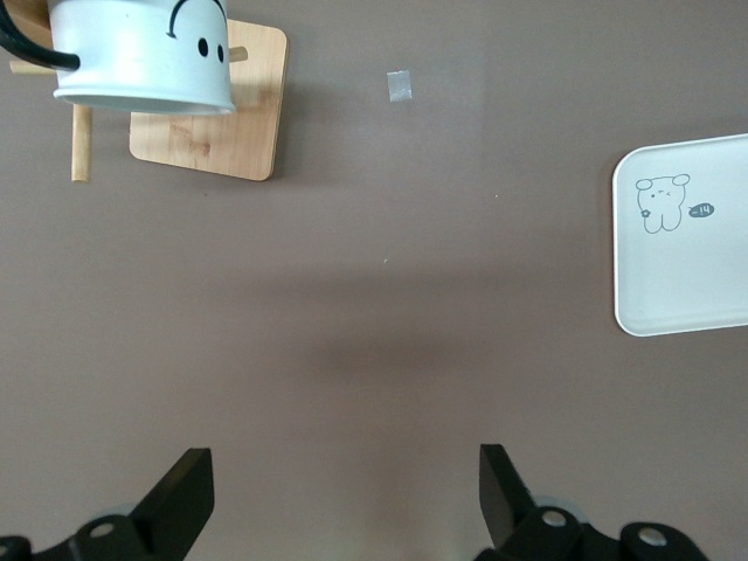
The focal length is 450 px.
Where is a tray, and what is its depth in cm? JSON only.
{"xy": [679, 193], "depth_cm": 50.6}
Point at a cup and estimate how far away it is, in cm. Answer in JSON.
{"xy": [129, 55], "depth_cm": 22.0}
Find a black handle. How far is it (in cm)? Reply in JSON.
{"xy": [48, 59], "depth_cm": 21.1}
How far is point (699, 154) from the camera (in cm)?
49.6
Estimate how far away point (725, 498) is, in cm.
59.1
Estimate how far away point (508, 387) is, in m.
0.565
